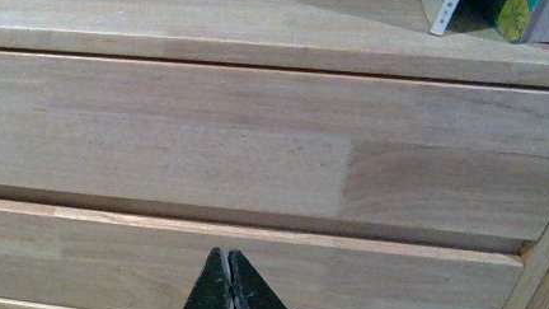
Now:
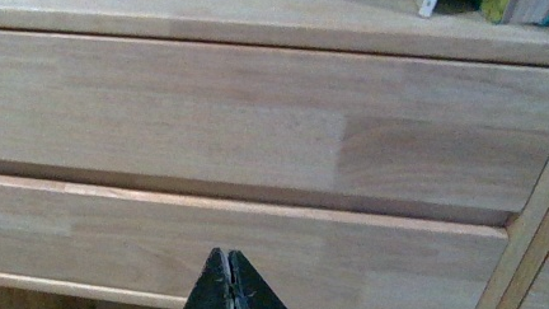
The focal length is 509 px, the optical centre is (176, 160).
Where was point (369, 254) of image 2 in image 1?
[375, 282]
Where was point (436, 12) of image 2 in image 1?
[449, 29]
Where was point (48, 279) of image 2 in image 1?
[39, 303]
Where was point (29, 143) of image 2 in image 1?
[16, 166]
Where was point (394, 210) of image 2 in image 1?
[402, 236]
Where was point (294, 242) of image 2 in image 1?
[296, 269]
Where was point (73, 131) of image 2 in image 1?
[61, 154]
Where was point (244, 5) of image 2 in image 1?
[244, 22]
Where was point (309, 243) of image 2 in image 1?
[312, 270]
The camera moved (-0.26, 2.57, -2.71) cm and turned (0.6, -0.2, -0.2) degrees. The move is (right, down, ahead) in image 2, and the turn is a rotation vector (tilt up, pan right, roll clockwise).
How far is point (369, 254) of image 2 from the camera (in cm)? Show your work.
In image 1: (375, 282)
Lens distortion: small
Corrected for the turn = (375, 282) rotated by (-0.6, 0.2, 0.2) degrees = (377, 289)
Shift in y = 289 - 254 = 35 px
Pixels from centre = 289 - 160 = 129 px
Depth = (focal length * move down - pixels from centre * move ahead) / shift = (509 * 2.57 - 129 * (-2.71)) / 35 = (1308.13 - (-349.59)) / 35 = 1657.72 / 35 = 47.4 cm
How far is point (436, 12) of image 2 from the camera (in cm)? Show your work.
In image 1: (449, 29)
Lens distortion: small
Corrected for the turn = (449, 29) rotated by (-0.6, 0.2, 0.2) degrees = (451, 35)
Shift in y = 35 - 12 = 23 px
Pixels from centre = 35 - 160 = -125 px
Depth = (focal length * move down - pixels from centre * move ahead) / shift = (509 * 2.57 - (-125) * (-2.71)) / 23 = (1308.13 - 338.75) / 23 = 969.38 / 23 = 42.1 cm
